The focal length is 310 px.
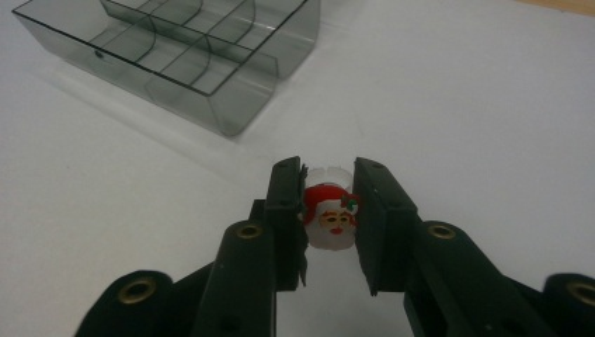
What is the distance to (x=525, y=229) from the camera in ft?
0.525

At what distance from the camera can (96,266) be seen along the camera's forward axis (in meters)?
0.161

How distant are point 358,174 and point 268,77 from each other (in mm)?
128

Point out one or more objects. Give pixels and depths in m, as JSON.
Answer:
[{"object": "santa figurine", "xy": [330, 215], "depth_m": 0.089}]

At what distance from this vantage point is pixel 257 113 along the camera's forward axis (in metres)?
0.212

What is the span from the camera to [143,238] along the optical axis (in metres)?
0.168

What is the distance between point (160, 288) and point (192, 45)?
22.5cm

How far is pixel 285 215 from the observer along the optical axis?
0.249 ft

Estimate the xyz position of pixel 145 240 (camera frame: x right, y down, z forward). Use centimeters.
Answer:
(-8.3, 4.0, 16.7)

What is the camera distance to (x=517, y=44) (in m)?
0.238

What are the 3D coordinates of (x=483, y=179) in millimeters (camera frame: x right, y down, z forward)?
(109, 6, 177)

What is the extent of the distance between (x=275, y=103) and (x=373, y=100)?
0.069 metres

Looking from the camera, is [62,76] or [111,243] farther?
[62,76]

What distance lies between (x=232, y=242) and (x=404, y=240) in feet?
0.137

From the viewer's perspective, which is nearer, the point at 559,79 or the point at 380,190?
the point at 380,190

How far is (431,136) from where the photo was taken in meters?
0.194

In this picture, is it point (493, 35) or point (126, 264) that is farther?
point (493, 35)

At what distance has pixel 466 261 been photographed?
6.1 cm
